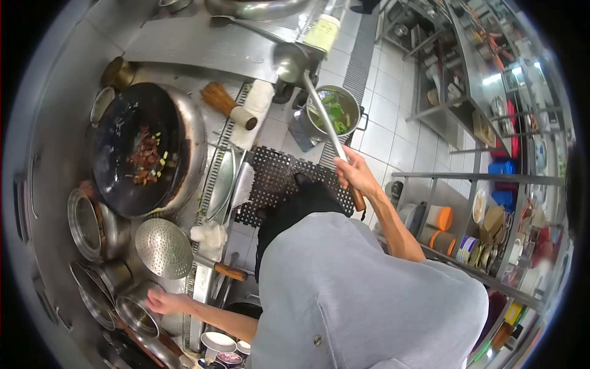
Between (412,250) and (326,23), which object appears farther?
(326,23)

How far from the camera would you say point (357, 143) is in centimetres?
141.6

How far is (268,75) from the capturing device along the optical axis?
1.918 feet

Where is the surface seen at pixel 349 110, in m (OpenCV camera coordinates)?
(0.289, -0.389, 0.851)

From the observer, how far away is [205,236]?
540mm

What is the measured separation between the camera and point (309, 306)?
20.4 cm

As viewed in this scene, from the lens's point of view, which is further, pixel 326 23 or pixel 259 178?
pixel 259 178

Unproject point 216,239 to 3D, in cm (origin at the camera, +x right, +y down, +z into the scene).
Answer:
(-23.7, 15.9, 54.8)

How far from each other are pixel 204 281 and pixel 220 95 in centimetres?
67.1

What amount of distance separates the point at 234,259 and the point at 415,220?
138.1 centimetres

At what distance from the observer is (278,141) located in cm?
134.4

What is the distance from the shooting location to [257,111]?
0.589m

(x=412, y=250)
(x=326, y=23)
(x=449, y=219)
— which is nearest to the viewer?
(x=412, y=250)

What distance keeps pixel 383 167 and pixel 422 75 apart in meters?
1.057

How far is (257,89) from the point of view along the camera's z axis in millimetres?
563

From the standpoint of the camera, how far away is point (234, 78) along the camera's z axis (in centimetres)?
63.2

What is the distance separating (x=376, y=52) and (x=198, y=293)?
2.242 m

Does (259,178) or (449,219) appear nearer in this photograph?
(449,219)

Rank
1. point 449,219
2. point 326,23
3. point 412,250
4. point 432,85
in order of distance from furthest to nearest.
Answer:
point 432,85, point 449,219, point 326,23, point 412,250

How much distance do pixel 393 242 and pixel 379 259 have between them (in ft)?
0.474

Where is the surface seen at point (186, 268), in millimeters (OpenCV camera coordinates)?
(-396, 301, 589)

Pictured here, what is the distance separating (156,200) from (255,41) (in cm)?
68.5

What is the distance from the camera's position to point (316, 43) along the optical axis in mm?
578
